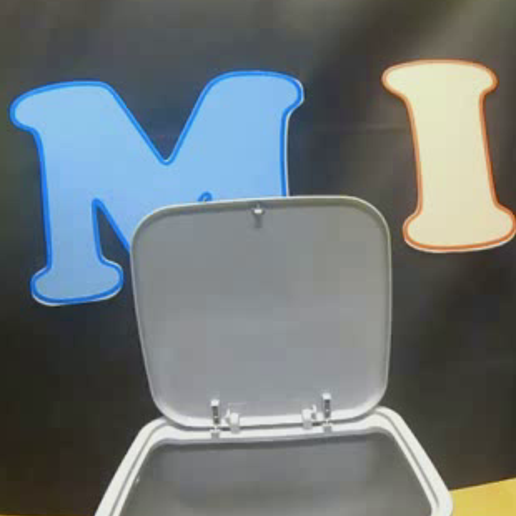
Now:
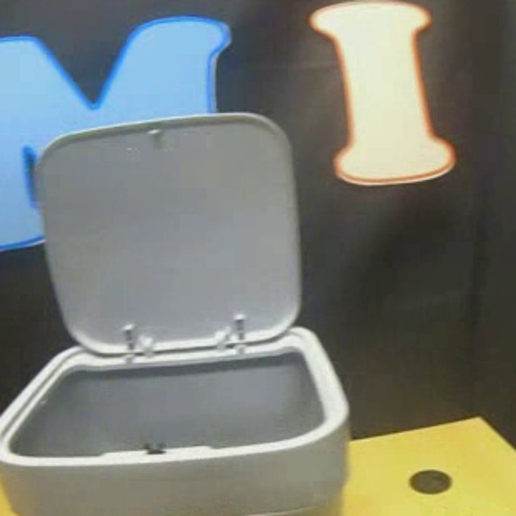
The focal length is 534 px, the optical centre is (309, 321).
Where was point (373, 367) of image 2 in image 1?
[431, 430]
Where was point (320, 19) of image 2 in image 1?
[391, 78]
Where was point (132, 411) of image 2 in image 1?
[219, 487]
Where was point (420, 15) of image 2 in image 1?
[487, 77]
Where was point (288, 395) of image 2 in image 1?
[366, 472]
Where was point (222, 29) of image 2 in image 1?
[296, 85]
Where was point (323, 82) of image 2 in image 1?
[394, 144]
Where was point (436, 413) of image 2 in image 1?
[485, 472]
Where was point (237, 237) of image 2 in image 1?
[329, 317]
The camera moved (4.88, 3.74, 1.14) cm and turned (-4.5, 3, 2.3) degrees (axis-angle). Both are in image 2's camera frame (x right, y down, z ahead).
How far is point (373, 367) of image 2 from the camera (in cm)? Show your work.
Same point in image 1: (431, 430)
Lens distortion: too large to triangulate
Estimated depth ≈ 78.7 cm
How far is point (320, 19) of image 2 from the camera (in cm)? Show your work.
Same point in image 1: (391, 78)
Lens distortion: too large to triangulate
Estimated depth ≈ 62.3 cm
